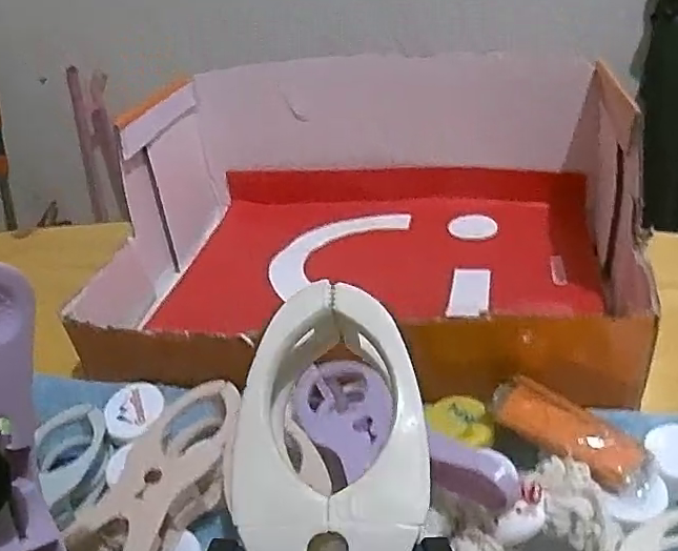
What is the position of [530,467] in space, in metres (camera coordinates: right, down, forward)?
(0.073, 0.071, 0.232)

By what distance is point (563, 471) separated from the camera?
0.656 feet

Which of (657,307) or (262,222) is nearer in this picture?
(657,307)

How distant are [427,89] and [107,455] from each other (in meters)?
0.300

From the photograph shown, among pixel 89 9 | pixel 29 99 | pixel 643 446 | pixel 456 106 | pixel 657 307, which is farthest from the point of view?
pixel 29 99

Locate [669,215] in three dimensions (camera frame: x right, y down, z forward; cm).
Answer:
(56.6, -12.5, 102.6)

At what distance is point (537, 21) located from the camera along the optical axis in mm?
1127

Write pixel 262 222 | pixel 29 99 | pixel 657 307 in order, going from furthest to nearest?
pixel 29 99 → pixel 262 222 → pixel 657 307

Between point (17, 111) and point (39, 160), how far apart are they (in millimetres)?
137

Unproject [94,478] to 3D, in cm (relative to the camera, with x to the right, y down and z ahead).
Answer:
(-10.2, 8.2, 24.7)

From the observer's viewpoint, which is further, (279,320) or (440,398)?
(440,398)

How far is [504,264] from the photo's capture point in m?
0.376

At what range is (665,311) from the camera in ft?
1.095

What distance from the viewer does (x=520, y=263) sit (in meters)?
0.376

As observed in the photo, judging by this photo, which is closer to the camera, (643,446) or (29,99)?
(643,446)

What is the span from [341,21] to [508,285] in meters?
0.989

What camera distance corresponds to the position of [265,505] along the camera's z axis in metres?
0.110

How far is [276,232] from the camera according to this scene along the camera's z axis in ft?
1.453

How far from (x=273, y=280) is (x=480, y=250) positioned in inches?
4.98

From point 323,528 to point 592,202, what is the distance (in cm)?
35.4

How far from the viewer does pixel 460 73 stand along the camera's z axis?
0.408 metres

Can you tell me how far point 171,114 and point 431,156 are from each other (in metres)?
0.175

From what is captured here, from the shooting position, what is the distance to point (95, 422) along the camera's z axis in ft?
0.872
